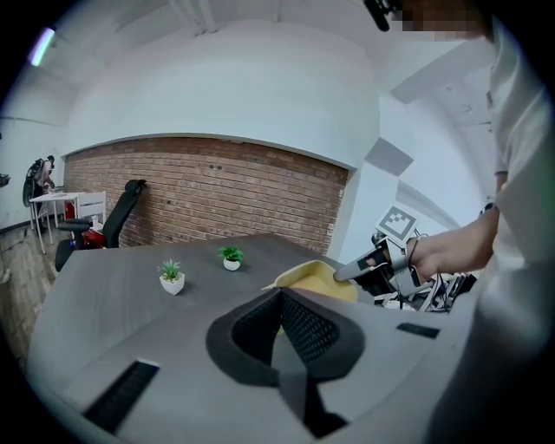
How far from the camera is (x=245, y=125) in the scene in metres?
0.793

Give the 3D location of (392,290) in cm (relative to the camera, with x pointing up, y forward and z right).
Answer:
(-13.2, 19.0, 22.5)

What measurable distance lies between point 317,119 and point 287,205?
0.714m

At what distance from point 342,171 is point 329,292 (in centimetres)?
107.4

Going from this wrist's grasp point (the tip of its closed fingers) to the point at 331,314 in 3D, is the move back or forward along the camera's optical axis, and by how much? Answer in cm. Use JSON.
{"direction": "back", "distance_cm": 4.7}

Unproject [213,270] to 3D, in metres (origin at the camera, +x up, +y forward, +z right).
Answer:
(-0.173, 0.438, -0.232)

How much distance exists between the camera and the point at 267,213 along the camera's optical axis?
106.5 cm

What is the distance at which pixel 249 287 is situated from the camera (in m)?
0.398

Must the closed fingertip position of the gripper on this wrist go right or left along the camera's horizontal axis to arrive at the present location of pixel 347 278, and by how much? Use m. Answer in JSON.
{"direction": "right", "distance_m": 0.128}

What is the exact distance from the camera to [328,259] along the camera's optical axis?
2.467 feet

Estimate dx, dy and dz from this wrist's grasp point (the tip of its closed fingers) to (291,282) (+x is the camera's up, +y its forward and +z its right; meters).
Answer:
(-0.059, 0.125, 0.020)

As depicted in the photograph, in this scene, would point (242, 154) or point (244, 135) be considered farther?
point (242, 154)

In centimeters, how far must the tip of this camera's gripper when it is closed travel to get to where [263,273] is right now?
41.6

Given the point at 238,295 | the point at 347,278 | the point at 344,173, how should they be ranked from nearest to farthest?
the point at 347,278
the point at 238,295
the point at 344,173

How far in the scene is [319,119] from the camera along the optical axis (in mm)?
804

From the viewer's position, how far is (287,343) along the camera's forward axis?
0.231m

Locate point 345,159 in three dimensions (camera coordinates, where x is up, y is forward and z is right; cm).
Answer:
(48.9, 87.6, 52.3)

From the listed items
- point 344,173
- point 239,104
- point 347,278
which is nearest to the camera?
point 347,278

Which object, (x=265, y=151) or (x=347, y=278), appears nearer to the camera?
(x=347, y=278)

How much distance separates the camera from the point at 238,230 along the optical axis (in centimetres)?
107.8

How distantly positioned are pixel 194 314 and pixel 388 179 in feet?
4.588

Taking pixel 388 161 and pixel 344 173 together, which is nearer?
pixel 388 161

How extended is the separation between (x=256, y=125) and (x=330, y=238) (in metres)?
1.104

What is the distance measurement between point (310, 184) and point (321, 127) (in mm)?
447

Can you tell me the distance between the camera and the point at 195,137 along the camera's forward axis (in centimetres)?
89.3

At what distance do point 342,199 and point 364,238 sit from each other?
38.9 centimetres

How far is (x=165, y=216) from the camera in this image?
1.013 meters
